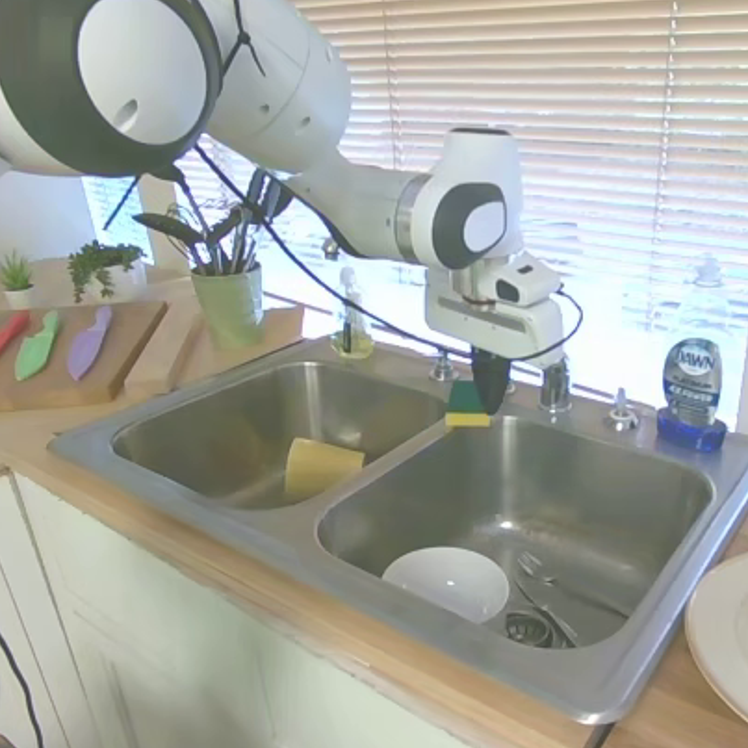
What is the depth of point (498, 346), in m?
0.854
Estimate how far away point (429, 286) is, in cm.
90.0
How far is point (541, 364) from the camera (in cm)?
81.7
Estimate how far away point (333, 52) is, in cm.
51.8
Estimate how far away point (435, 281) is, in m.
0.889
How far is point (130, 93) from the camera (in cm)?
34.7
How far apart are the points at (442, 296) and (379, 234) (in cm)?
18.0
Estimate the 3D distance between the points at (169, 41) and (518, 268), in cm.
49.1
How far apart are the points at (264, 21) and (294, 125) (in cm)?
6.7
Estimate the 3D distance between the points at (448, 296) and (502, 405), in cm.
15.7
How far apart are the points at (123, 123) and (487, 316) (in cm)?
53.4
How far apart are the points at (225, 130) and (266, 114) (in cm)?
3.2
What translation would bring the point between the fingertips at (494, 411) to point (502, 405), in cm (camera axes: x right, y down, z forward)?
0.9, -0.7, -0.7
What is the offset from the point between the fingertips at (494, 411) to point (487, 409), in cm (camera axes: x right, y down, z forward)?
-1.0, -0.2, -1.0
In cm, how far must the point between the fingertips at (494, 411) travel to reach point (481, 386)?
4.0
